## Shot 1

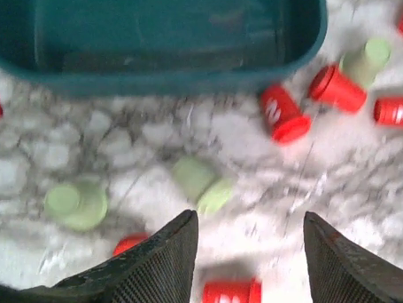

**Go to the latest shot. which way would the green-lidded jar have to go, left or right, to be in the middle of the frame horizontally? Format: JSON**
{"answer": "right"}

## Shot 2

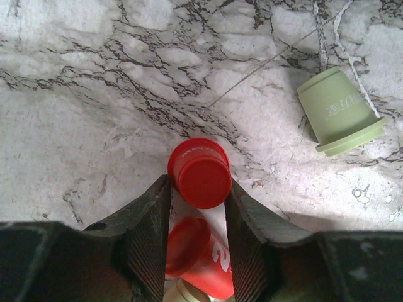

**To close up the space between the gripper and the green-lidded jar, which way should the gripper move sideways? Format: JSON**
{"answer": "right"}

